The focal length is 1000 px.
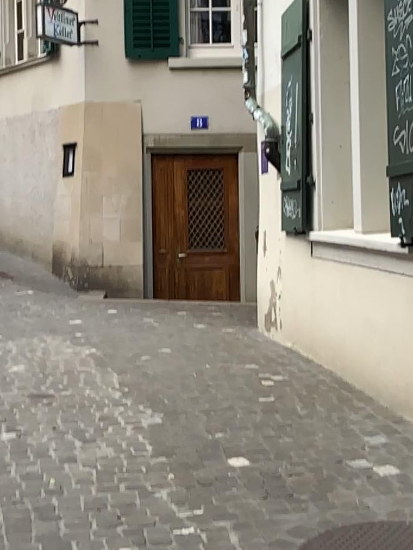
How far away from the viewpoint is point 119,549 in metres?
3.50

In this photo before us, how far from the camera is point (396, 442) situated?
184 inches

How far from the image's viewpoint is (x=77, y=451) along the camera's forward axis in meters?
4.61

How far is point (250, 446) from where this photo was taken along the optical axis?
466cm

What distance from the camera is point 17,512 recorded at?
152 inches
